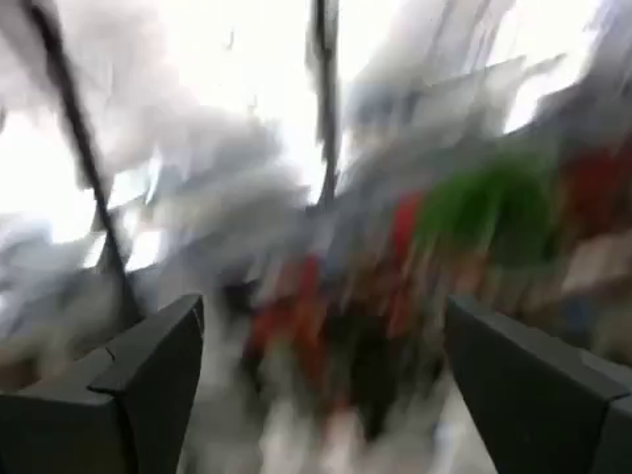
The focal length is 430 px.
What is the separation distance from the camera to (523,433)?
0.079m

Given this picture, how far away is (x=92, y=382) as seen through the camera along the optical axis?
5.9 cm

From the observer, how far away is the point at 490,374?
0.089 metres

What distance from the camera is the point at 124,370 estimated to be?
0.064m

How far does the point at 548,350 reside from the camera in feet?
0.255

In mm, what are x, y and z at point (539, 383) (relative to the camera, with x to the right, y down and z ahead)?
(38, 25, 75)

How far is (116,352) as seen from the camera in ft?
0.228

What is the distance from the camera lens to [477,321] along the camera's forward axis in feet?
0.307

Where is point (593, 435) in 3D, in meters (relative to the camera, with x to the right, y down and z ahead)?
(0.040, 0.029, 0.064)

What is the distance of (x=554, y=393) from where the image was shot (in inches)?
2.81

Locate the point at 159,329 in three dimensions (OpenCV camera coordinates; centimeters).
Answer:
(-3.0, 1.8, 8.0)

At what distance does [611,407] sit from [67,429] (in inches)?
2.81

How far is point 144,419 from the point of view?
0.068 meters
